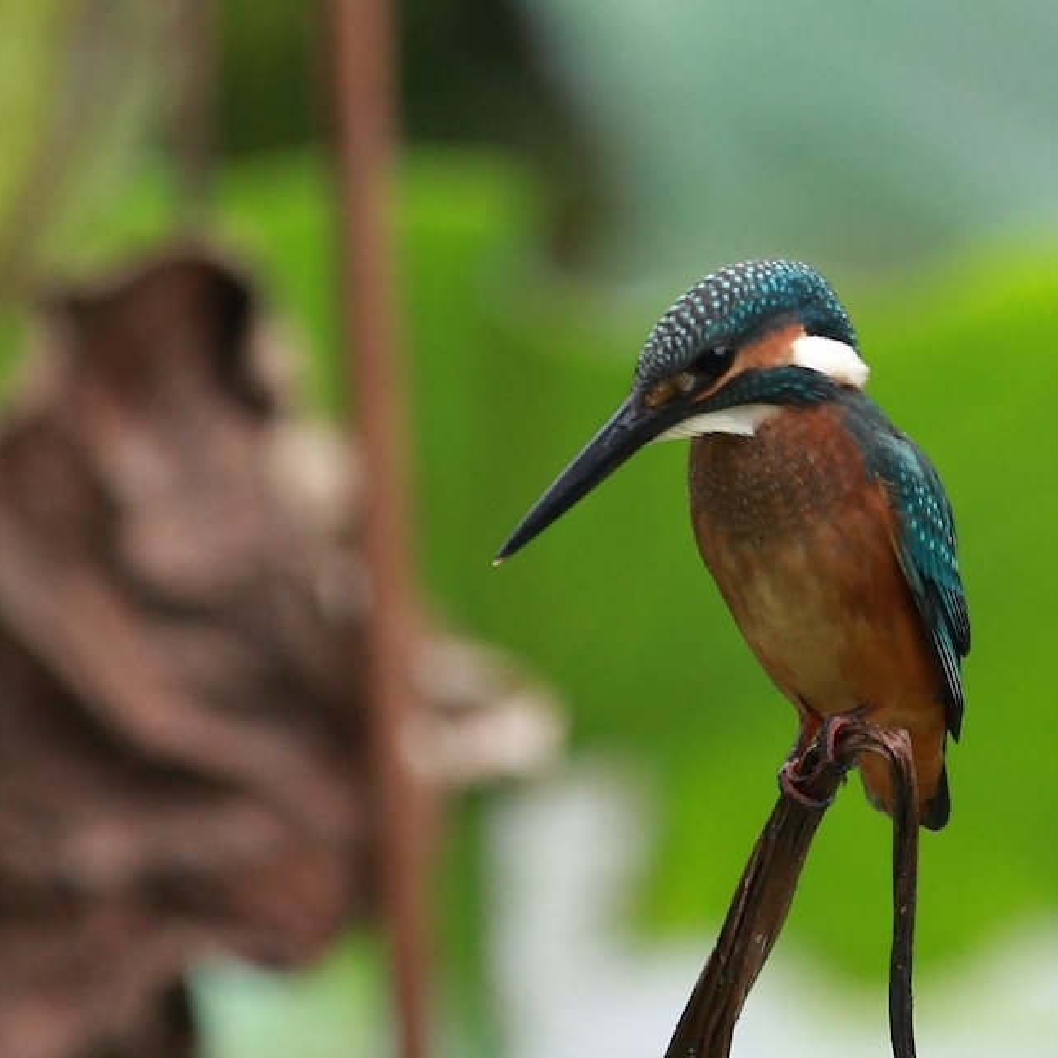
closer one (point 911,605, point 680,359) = point 680,359
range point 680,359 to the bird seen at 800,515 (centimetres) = 4.0
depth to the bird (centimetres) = 50.2
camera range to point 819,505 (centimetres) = 50.6
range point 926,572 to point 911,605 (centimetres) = 0.7
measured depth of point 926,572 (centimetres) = 55.3
